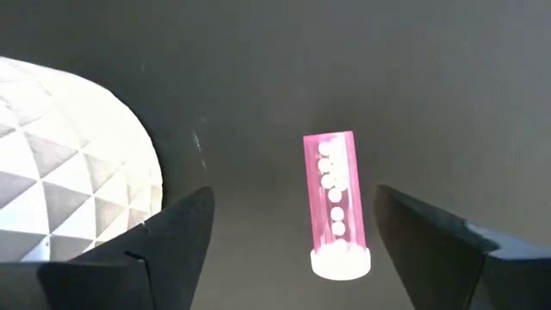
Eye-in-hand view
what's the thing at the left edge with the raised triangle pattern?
it's a white rounded object with a faceted surface, only partly in view.
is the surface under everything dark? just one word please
yes
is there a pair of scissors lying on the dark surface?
no, there aren't any scissors in view.
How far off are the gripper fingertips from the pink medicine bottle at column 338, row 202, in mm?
about 17 millimeters
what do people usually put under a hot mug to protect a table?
a coaster
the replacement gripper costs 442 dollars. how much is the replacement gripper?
the replacement gripper costs 442 dollars.
